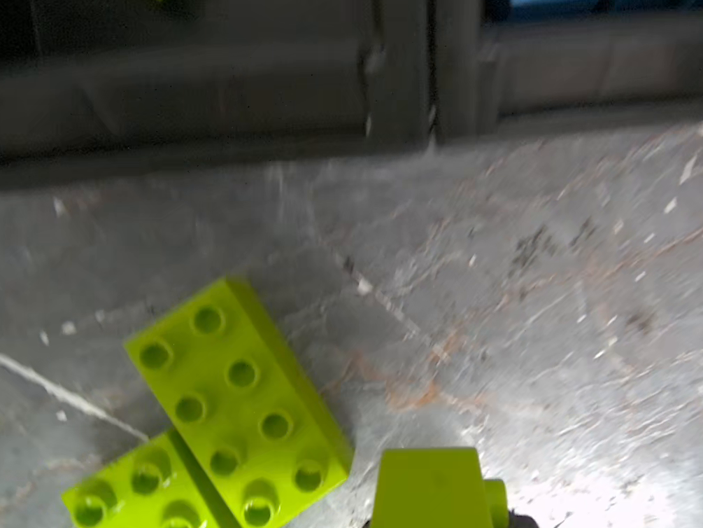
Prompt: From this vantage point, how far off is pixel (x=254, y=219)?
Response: 0.16 m

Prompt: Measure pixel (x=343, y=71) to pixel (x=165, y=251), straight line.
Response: 0.08 m

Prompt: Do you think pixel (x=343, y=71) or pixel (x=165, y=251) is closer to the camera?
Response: pixel (x=343, y=71)

